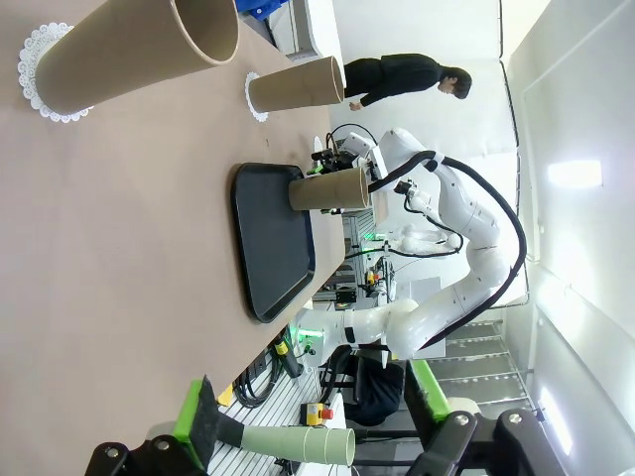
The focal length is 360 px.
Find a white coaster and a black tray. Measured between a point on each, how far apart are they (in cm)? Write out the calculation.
White coaster: at (47, 35), depth ≈ 20.5 cm
Black tray: at (274, 233), depth ≈ 66.0 cm
Difference across the image ≈ 22.1 cm
Depth difference = 66.0 − 20.5 = 45.5 cm
Total distance = √(difference across the image² + depth difference²) = √(22.1² + 45.5²) = 50.6 cm
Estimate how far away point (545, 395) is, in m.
3.090
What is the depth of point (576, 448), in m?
2.179
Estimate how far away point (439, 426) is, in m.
0.091
